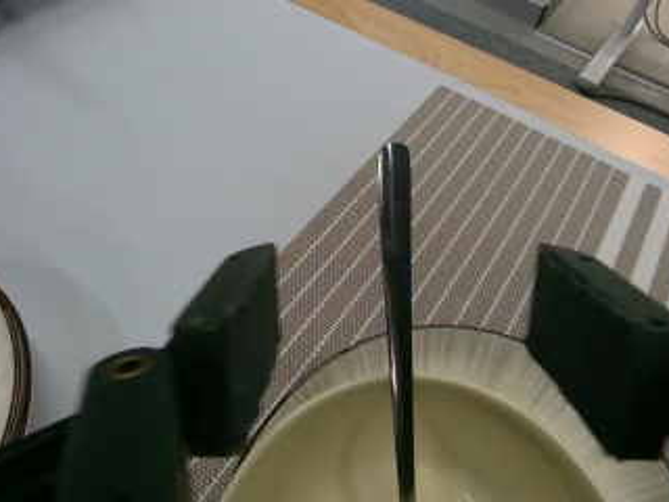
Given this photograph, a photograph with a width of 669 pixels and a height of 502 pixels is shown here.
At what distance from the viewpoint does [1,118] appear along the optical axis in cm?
31.0

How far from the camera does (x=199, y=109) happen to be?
320 millimetres

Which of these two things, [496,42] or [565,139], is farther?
[496,42]

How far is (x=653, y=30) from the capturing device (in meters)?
1.55

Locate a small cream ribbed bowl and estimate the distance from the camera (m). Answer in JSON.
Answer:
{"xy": [488, 440], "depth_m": 0.155}

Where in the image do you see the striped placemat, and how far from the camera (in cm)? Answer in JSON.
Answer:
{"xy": [506, 210], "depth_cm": 27.9}

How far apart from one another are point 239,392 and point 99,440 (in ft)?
0.07

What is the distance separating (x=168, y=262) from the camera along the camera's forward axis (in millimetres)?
254

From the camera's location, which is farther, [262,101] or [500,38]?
[500,38]

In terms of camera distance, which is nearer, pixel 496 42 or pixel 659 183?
pixel 659 183

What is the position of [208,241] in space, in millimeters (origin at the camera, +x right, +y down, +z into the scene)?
(-71, -5, 262)

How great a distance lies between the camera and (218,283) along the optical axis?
83 millimetres

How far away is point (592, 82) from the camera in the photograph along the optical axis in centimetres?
131.0

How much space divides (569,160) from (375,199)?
0.472 feet

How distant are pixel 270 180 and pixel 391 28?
0.23m

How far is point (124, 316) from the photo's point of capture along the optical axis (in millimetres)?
236

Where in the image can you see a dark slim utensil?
(396,272)

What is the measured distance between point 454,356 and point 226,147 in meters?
0.20

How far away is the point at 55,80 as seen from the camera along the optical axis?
33.2 centimetres

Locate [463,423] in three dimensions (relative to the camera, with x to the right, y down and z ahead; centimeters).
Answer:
(4.5, 6.0, 15.6)
